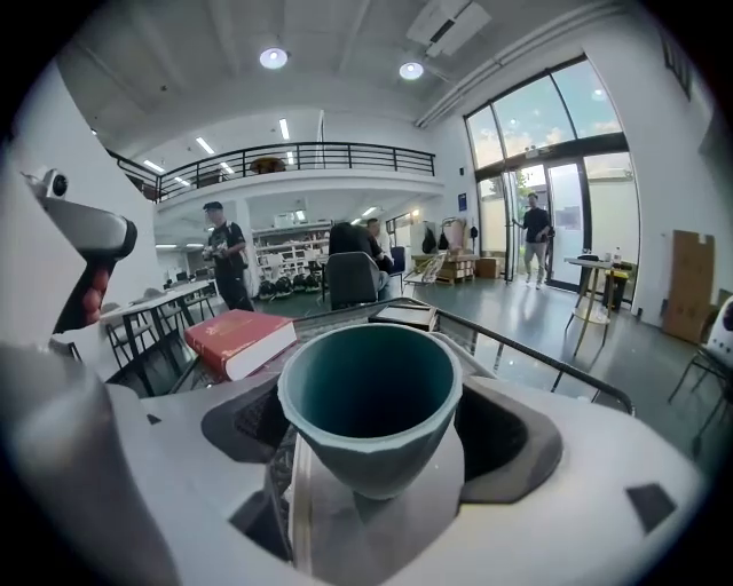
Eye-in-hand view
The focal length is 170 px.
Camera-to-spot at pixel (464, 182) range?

Around 348 cm

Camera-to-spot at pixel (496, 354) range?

Around 31 cm

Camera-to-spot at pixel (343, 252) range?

Around 150 cm

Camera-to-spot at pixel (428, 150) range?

Around 403 cm

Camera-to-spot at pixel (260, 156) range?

Around 300 cm

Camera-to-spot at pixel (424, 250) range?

Around 476 cm

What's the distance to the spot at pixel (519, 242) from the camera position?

Around 286 cm

